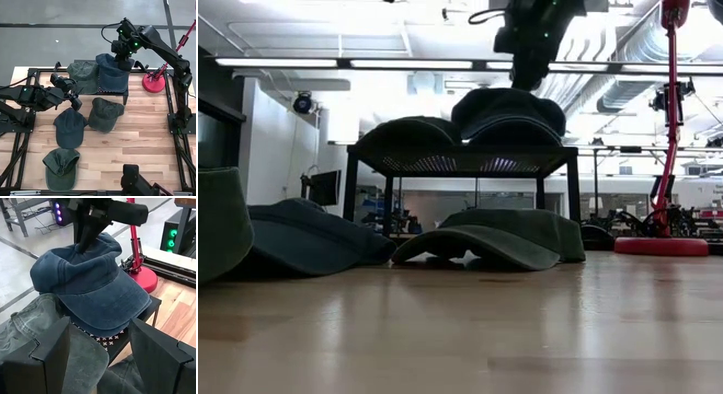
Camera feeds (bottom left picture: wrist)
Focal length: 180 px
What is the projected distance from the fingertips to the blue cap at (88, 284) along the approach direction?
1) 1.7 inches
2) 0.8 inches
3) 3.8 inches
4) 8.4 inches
4
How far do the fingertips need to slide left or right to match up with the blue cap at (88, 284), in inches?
Left: 0.1 inches.
